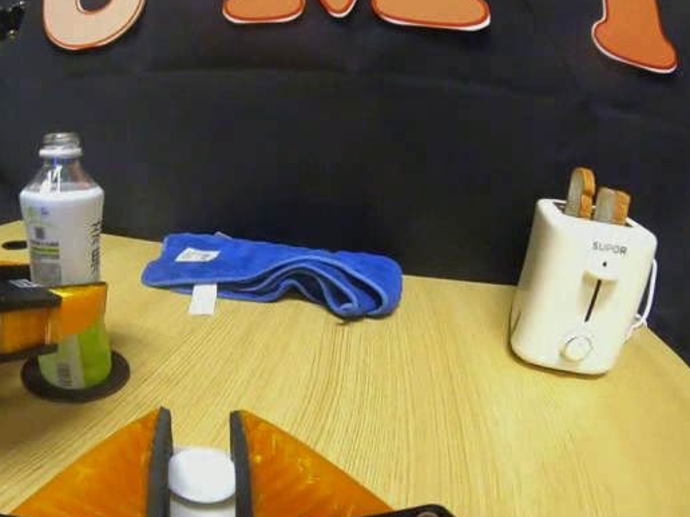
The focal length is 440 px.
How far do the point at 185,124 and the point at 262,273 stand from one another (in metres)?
0.28

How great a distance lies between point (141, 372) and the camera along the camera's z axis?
12.52 inches

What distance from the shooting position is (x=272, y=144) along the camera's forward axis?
56.6 cm

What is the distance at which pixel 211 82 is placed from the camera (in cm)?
53.9

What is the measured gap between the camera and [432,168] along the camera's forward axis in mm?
544

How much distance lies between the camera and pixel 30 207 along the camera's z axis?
20.6 centimetres

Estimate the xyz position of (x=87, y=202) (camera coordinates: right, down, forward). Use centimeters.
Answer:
(-15.6, -3.9, 22.5)

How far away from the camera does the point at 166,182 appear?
2.004ft

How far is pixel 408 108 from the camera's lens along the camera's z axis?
51.5 cm

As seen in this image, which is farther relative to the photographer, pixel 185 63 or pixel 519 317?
pixel 185 63

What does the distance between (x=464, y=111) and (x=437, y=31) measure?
118mm

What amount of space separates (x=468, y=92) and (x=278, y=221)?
0.34 m

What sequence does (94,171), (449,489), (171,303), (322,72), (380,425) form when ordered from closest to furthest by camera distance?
(449,489) → (380,425) → (171,303) → (322,72) → (94,171)

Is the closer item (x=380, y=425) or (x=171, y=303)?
(x=380, y=425)

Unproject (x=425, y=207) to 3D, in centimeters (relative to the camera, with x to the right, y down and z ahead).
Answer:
(11.2, -7.4, 57.0)

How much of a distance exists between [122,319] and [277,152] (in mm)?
328

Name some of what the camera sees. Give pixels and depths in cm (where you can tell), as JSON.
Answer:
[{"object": "white teacup lid", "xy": [201, 481]}, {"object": "blue folded cloth", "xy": [277, 270], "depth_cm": 50.8}, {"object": "cream toaster", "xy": [583, 303]}, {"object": "bottle", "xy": [66, 230], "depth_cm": 21.8}, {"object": "wooden table", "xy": [431, 432], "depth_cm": 29.5}]

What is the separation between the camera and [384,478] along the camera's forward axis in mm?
244
